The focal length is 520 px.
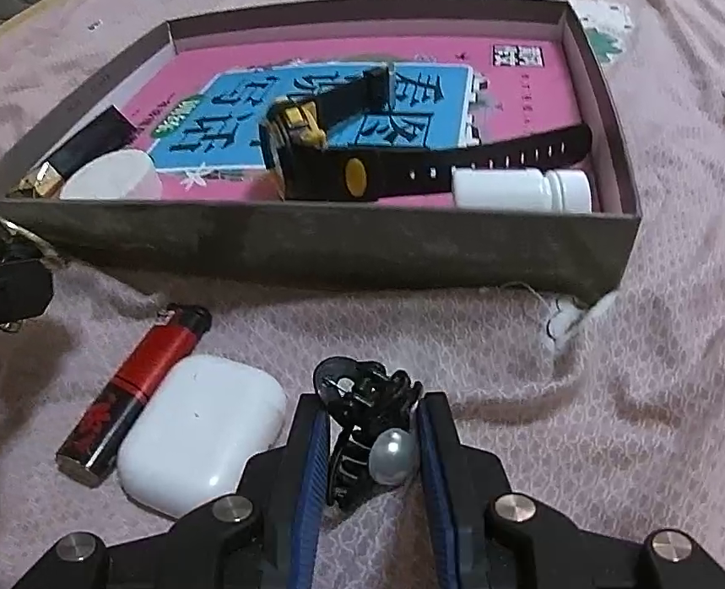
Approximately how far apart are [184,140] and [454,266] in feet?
0.579

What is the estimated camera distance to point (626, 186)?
0.156 metres

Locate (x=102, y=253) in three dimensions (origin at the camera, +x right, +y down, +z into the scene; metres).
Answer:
(-0.114, -0.017, 0.206)

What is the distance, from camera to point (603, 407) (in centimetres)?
14.1

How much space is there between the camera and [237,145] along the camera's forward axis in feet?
0.818

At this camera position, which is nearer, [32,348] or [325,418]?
[325,418]

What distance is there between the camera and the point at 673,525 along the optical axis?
0.112 meters

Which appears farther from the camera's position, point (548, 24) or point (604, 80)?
point (548, 24)

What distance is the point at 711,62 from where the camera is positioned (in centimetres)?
27.7

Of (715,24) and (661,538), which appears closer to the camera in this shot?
(661,538)

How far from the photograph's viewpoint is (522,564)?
0.066m

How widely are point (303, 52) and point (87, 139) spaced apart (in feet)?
0.515

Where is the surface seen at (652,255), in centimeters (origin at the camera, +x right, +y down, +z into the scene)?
(11.1, -1.4, 17.5)

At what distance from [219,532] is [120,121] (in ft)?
0.865

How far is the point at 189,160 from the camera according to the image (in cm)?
24.9

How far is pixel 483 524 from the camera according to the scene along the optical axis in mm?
75

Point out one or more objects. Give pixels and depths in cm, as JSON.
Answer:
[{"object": "white earbud case", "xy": [200, 433], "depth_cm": 15.0}, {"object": "box", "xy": [339, 243], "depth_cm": 17.2}]

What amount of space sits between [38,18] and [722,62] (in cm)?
76.6
